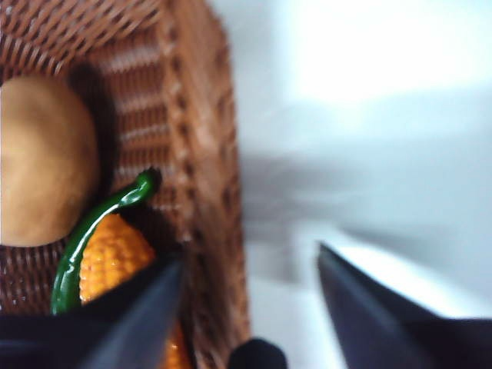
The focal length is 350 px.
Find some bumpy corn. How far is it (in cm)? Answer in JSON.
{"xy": [116, 262], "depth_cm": 15.9}
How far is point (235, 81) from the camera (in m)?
0.172
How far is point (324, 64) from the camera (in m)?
0.150
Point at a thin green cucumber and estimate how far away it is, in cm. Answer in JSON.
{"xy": [98, 217], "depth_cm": 18.1}
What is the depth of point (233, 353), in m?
0.108
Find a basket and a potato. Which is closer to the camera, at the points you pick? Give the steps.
Basket: at (196, 115), depth ~ 10.8 cm
Potato: at (42, 161), depth ~ 16.1 cm
Compare the depths: 10.8 < 16.1
Closer to the camera: basket
